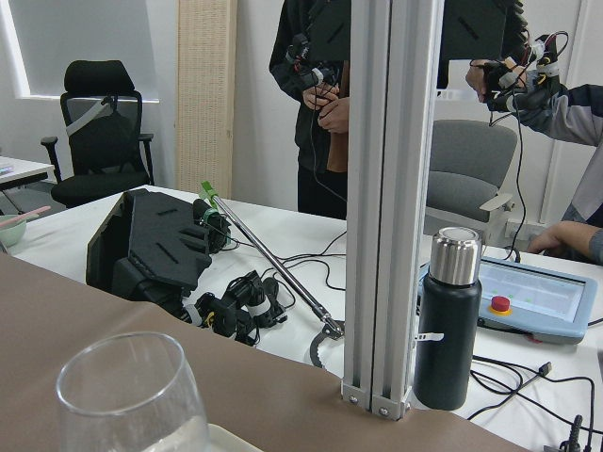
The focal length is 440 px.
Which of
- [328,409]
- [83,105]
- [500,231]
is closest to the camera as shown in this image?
[328,409]

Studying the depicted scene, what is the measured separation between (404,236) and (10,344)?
20.88 inches

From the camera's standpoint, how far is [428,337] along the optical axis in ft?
1.410

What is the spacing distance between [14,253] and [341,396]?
37.74 inches

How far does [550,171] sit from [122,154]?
2.545 metres

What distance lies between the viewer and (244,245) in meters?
1.084

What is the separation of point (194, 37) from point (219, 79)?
0.910 feet

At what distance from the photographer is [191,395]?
233mm

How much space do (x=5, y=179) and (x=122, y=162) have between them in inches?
48.22

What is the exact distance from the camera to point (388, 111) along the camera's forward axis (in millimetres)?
335

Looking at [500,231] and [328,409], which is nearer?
[328,409]

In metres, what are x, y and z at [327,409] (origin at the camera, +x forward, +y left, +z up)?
(0.449, -0.025, -0.191)

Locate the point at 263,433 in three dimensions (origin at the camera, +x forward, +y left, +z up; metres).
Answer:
(0.425, 0.038, -0.204)

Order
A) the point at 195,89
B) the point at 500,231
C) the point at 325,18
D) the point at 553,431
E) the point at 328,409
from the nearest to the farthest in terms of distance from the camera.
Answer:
1. the point at 328,409
2. the point at 553,431
3. the point at 325,18
4. the point at 500,231
5. the point at 195,89

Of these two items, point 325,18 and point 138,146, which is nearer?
point 325,18

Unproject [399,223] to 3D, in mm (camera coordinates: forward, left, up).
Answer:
(362, -81, 1)

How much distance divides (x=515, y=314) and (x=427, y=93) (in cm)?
54.4

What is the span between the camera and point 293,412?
0.447 m

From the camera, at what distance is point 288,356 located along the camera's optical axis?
2.274 ft

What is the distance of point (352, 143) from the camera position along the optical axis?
35.8 cm

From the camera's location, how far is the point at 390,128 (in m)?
0.338

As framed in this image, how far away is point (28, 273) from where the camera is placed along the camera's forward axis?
2.462ft
